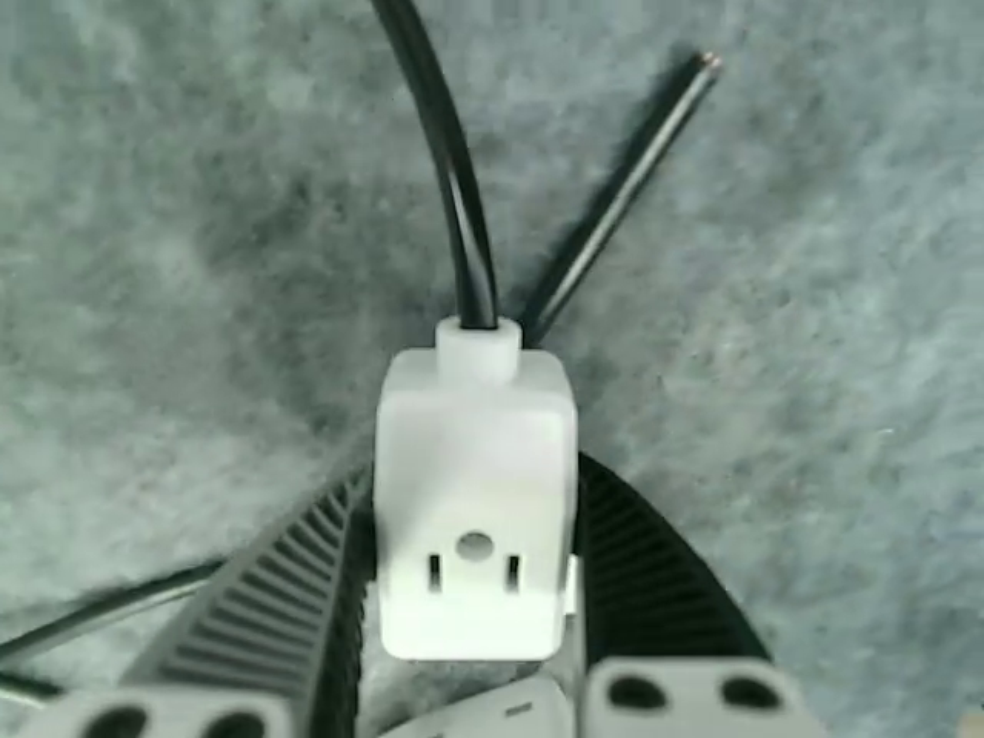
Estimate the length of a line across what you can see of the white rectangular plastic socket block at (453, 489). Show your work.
Physical size ~ 3.1 cm
Edge pixels: (374, 489), (575, 489)
Apparent size = 575 - 374 = 201 px
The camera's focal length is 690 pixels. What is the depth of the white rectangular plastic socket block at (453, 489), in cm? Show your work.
Distance = focal length * physical size / apparent size = 690 * 3.1 / 201 = 10.6 cm
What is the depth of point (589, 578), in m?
0.10
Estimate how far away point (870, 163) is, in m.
0.11
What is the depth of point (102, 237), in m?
0.10
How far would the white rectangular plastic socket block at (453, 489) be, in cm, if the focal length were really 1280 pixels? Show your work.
Distance = focal length * physical size / apparent size = 1280 * 3.1 / 201 = 19.7 cm
